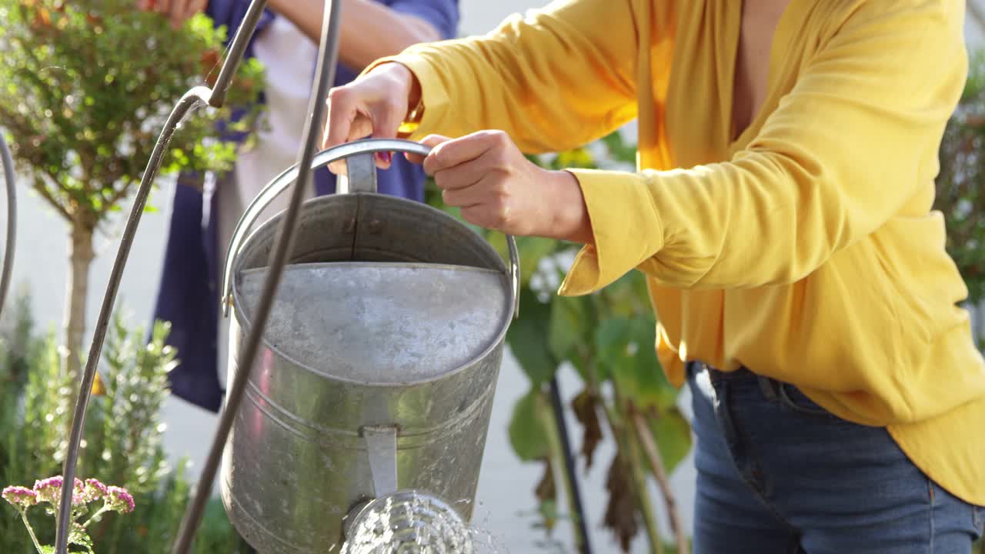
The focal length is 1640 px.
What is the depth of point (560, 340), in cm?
325.3
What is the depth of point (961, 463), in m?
1.600
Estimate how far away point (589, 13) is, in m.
1.722
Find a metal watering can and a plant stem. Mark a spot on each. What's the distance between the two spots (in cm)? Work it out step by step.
Metal watering can: at (362, 361), depth ≈ 123.5 cm
Plant stem: at (77, 295), depth ≈ 217.2 cm
Difference across the image ≈ 45.5 cm
Depth difference = 217.2 - 123.5 = 93.7 cm
Distance = √(difference across the image² + depth difference²) = √(45.5² + 93.7²) = 104.2 cm
